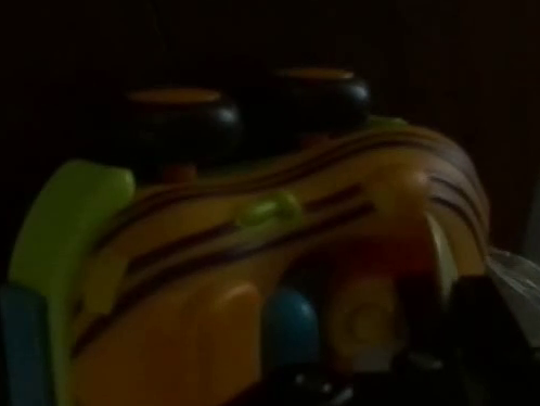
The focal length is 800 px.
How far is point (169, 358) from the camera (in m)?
0.143
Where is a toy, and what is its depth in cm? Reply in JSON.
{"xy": [211, 275], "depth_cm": 14.3}
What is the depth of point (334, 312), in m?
0.152
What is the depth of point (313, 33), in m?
0.219
